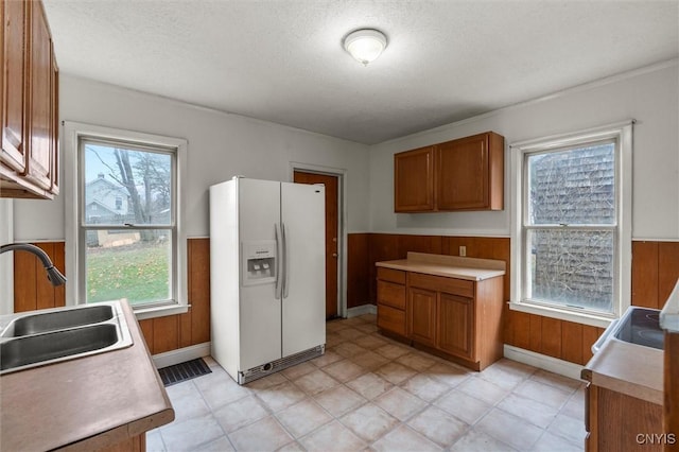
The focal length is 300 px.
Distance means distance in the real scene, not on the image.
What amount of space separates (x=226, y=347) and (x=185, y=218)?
1331 mm

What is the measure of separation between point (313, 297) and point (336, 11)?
243 cm

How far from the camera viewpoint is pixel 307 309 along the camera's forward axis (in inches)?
121

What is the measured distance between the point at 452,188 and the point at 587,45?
156 cm

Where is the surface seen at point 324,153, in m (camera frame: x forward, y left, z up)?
(4.20, 0.21, 1.00)

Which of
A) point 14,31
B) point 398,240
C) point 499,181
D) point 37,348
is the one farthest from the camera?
point 398,240

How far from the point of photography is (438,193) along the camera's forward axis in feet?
11.3

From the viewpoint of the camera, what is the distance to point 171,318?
9.78 ft

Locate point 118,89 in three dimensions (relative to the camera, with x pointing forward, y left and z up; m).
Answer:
(2.71, 1.97, 1.21)

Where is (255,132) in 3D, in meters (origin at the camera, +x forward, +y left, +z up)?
(3.55, 0.98, 1.09)

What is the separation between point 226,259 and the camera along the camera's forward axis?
9.25ft

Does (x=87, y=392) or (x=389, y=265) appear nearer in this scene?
(x=87, y=392)

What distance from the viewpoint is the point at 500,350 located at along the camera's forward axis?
10.2 ft

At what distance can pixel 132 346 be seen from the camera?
1.32 m

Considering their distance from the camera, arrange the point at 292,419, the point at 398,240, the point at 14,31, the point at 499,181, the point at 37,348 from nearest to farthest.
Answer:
the point at 14,31 → the point at 37,348 → the point at 292,419 → the point at 499,181 → the point at 398,240

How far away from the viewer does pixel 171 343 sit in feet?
9.77

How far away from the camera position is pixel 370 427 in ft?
6.81

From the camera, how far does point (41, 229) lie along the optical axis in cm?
244

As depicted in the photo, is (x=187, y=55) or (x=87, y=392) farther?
(x=187, y=55)

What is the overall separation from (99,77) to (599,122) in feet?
13.8

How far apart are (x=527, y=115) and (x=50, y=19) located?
12.3ft

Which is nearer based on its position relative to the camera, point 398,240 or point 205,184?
point 205,184

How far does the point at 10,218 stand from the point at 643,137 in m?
4.88
